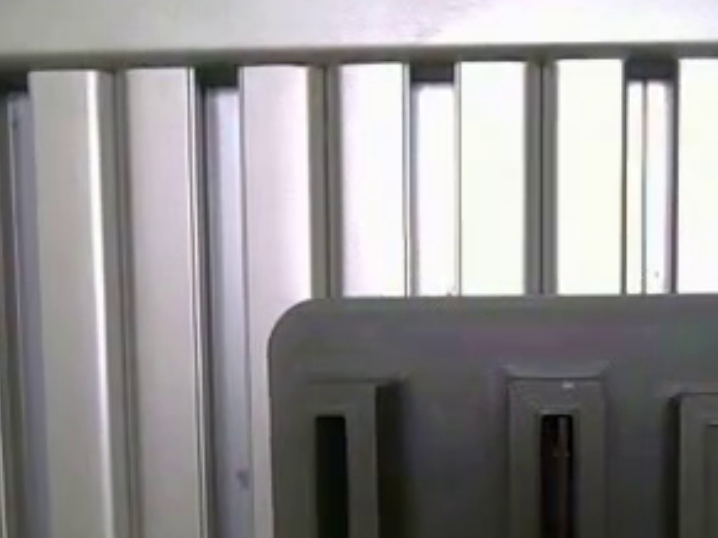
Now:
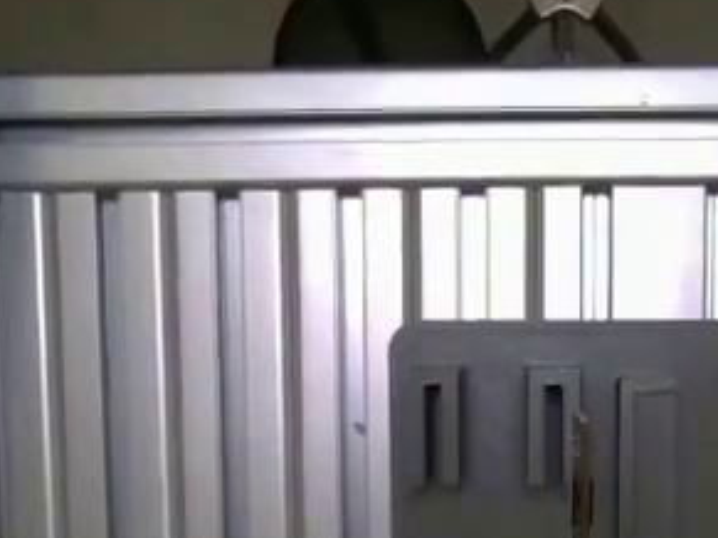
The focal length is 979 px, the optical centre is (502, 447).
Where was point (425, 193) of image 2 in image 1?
[349, 73]
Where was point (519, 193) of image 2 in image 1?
[514, 71]
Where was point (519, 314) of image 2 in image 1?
[512, 281]
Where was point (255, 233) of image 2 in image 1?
[49, 142]
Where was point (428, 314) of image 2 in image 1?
[354, 281]
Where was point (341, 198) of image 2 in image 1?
[201, 84]
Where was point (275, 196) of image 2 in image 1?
[89, 79]
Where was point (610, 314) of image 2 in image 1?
[672, 281]
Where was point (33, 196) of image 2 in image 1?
out of view
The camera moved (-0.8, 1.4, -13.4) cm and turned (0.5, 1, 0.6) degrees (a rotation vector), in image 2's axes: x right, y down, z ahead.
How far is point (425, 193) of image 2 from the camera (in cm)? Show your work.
Match in image 1: (349, 73)
Lens distortion: small
Corrected for the turn = (349, 73) rotated by (-0.5, -1, -0.6) degrees = (328, 83)
Disparity in y = 83 - 193 = -110 px
Pixels from centre = 83 - 447 = -364 px
Depth = (focal length × move down - pixels from centre × move ahead) / disparity = (979 × 1.4 - (-364) × (-13.4)) / (-110) = (1370.6 - 4877.6) / (-110) = -3507 / (-110) = 31.9 cm
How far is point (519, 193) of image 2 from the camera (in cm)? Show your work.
Match in image 1: (514, 71)
Lens distortion: small
Corrected for the turn = (514, 71) rotated by (-0.5, -1, -0.6) degrees = (493, 81)
Disparity in y = 81 - 193 = -112 px
Pixels from centre = 81 - 447 = -366 px
Depth = (focal length × move down - pixels from centre × move ahead) / disparity = (979 × 1.4 - (-366) × (-13.4)) / (-112) = (1370.6 - 4904.4) / (-112) = -3533.8 / (-112) = 31.6 cm
